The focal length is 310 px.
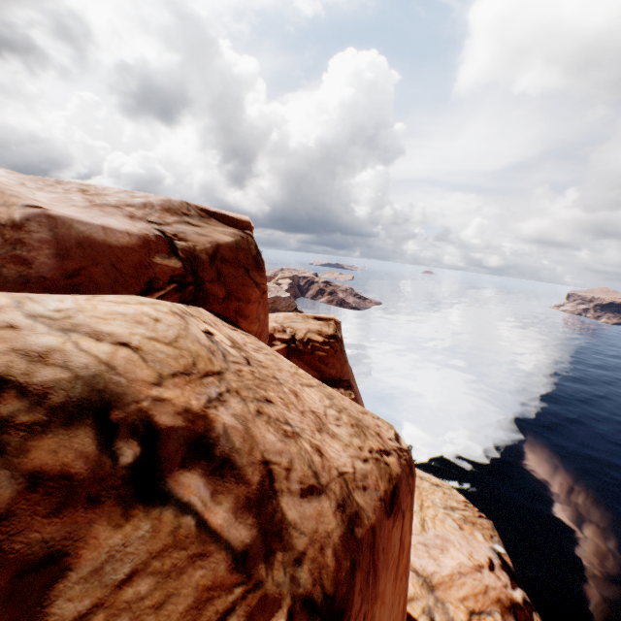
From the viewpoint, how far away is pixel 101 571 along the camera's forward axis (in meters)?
2.50

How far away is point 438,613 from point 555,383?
81.9m

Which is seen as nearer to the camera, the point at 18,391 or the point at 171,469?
the point at 18,391

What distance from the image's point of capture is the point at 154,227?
32.9ft

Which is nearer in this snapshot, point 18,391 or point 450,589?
point 18,391

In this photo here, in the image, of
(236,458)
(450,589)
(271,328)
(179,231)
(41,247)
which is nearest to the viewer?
(236,458)

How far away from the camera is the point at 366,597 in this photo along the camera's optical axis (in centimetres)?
494

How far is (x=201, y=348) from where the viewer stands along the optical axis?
5.91 meters

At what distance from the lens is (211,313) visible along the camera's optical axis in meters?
9.38

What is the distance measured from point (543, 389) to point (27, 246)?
286 feet

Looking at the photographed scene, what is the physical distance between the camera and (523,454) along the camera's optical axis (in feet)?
149

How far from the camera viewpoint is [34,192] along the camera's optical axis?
8531mm

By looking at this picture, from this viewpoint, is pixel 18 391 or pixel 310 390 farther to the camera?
pixel 310 390

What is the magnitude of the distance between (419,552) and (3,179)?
62.5 ft

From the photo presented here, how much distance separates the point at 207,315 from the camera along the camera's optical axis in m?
8.60

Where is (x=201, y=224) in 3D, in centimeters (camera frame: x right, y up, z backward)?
(-426, 335, -1211)

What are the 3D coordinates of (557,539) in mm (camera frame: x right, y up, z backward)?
(25624, -23711, -32219)

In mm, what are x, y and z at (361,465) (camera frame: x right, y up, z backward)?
(1075, -3265, -6551)

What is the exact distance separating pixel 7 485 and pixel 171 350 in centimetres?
267

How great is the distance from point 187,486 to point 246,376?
3.05 m

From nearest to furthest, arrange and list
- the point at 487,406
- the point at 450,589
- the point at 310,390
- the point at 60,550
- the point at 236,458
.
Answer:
the point at 60,550 < the point at 236,458 < the point at 310,390 < the point at 450,589 < the point at 487,406

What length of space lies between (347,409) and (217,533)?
6.08 meters

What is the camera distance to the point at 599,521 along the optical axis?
115ft
